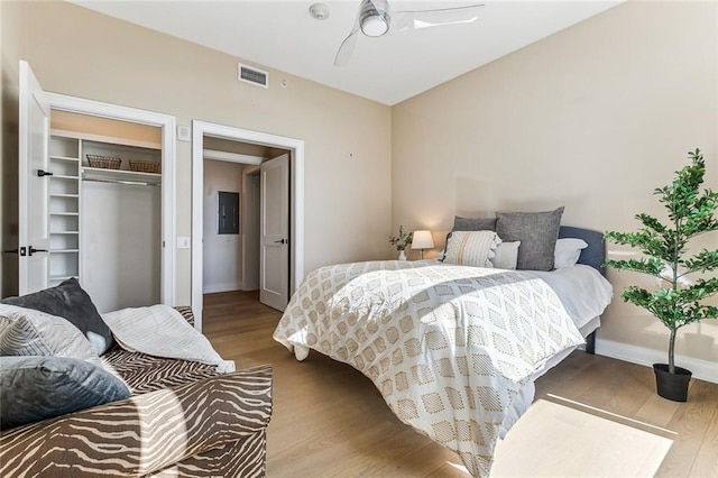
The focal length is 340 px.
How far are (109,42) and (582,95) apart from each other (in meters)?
4.19

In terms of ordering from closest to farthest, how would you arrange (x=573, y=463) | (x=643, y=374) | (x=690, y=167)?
(x=573, y=463) → (x=690, y=167) → (x=643, y=374)

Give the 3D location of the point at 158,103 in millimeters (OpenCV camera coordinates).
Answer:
(-1872, -1264, 3146)

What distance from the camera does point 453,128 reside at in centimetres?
407

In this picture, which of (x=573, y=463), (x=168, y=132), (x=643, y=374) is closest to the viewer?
(x=573, y=463)

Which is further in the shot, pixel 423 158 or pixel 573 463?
pixel 423 158

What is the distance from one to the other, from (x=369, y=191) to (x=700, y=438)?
3.80 meters

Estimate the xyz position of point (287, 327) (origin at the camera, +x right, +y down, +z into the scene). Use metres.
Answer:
(-0.56, 0.69, 2.65)

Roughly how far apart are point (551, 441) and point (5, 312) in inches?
92.5

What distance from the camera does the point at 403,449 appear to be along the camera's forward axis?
163cm

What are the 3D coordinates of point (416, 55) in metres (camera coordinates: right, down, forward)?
(0.61, -1.92, 3.53)

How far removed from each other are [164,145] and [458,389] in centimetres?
324

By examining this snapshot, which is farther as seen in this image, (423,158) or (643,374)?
(423,158)

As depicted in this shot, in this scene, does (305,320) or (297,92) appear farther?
(297,92)

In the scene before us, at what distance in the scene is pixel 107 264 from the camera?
4078 mm

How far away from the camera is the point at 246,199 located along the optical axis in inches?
240

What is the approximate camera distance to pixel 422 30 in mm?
3102

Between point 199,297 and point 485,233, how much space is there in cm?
283

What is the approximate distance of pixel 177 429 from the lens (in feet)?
2.78

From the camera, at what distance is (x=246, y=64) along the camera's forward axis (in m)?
3.62

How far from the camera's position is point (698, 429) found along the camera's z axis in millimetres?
1802

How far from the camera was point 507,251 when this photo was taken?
2922mm

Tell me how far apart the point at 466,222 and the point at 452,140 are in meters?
1.17
